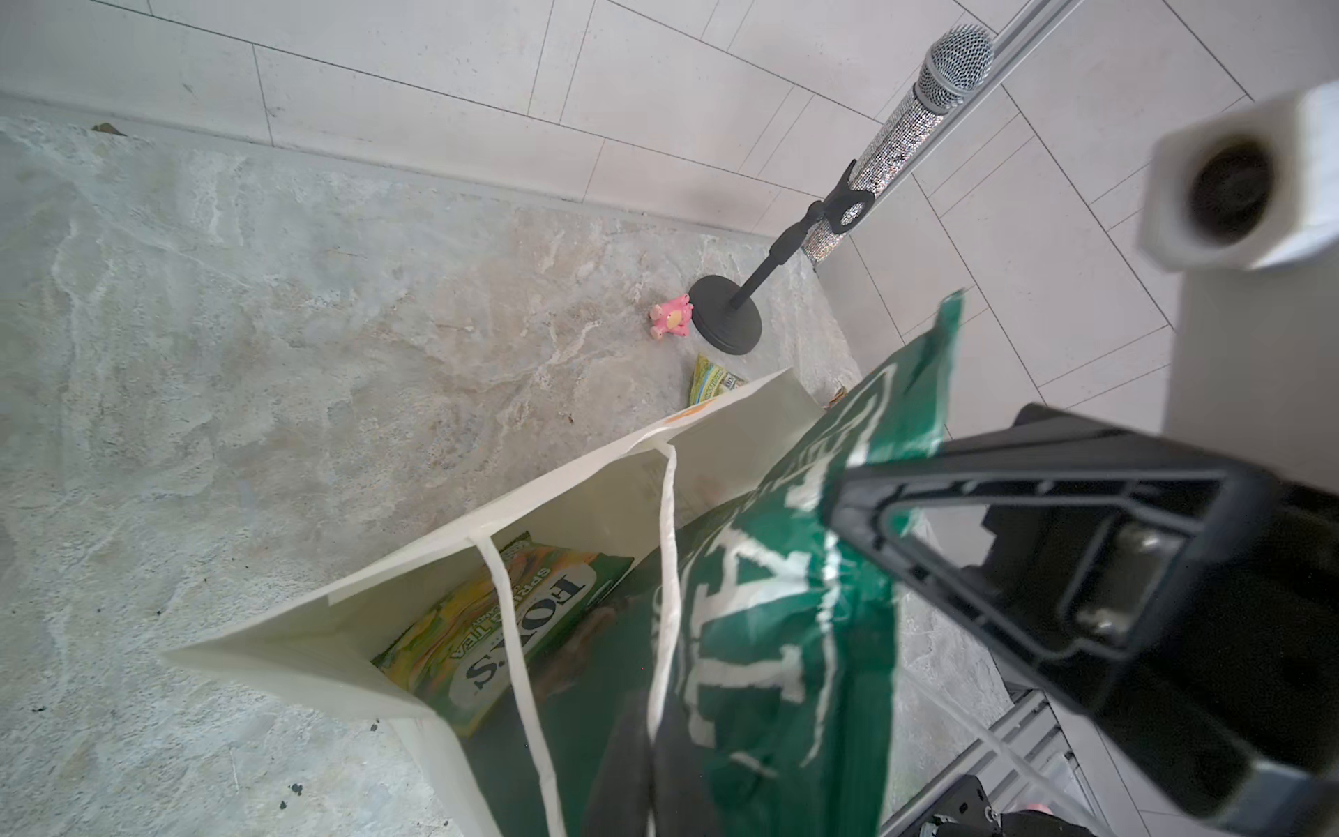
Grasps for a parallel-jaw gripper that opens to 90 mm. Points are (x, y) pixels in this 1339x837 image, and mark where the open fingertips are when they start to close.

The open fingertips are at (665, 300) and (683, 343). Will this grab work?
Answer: Yes

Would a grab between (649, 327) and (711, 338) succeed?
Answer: No

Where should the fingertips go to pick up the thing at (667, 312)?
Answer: [[636, 318], [697, 325]]

